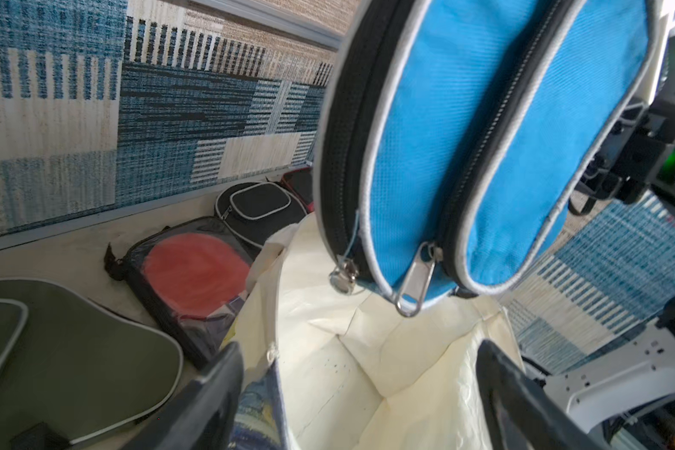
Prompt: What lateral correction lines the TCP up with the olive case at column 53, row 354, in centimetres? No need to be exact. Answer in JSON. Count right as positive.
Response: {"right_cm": -36}

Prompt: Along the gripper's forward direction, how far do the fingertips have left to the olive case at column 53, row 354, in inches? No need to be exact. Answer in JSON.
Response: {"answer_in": 6}

